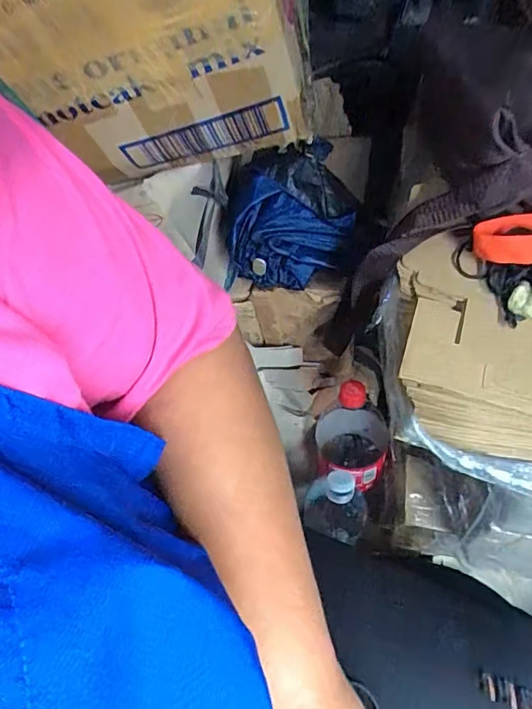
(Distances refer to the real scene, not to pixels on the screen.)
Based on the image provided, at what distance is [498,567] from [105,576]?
1.540 feet

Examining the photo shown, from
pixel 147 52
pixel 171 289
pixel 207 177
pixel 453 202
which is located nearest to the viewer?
pixel 171 289

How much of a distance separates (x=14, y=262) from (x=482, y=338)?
0.339 metres

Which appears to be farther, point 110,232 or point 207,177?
point 207,177

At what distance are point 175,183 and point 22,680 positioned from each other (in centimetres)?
45.1

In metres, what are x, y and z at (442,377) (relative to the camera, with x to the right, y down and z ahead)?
(0.136, 0.018, 0.369)

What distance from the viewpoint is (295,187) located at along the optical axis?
507 mm

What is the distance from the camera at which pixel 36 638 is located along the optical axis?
11.8 cm

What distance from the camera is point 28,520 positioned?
0.134m

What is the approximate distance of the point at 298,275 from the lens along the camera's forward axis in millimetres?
529

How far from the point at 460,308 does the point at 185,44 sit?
304 mm

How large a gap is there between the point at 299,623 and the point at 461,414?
0.208 meters

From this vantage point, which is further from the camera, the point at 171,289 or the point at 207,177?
the point at 207,177

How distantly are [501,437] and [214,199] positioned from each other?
0.392 meters

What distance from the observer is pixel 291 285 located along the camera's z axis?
0.540 m

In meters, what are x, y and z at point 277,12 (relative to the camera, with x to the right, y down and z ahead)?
(0.009, -0.264, 0.371)

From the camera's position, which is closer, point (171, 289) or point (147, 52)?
point (171, 289)

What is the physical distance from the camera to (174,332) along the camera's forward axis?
25.0 cm

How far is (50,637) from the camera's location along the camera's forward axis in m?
0.120

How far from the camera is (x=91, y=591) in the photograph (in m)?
0.133

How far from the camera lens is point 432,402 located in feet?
1.218

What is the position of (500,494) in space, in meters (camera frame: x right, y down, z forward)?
(0.183, 0.109, 0.375)

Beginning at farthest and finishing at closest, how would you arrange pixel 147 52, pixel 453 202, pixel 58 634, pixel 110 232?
1. pixel 453 202
2. pixel 147 52
3. pixel 110 232
4. pixel 58 634
